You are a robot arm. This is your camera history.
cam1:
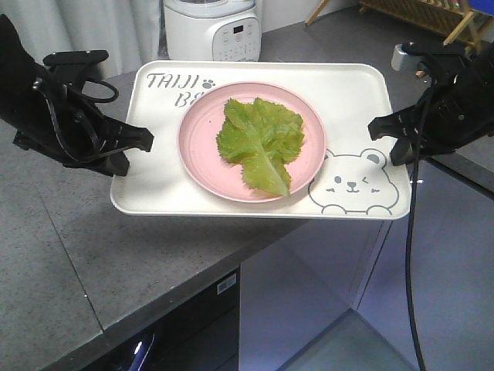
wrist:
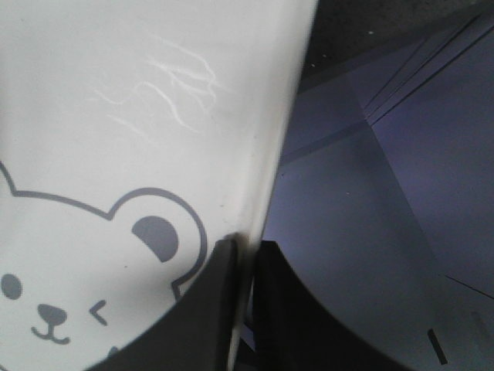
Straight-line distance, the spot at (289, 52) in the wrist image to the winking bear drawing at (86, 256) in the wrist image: 0.101 meters.
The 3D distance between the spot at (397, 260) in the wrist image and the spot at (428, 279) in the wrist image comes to 0.097 meters.
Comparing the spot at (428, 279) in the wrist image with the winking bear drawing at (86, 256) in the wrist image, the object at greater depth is the spot at (428, 279) in the wrist image.
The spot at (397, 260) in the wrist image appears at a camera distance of 1.004 meters.
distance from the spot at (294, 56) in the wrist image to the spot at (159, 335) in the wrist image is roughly 0.088 meters
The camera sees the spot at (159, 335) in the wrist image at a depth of 0.068 meters.
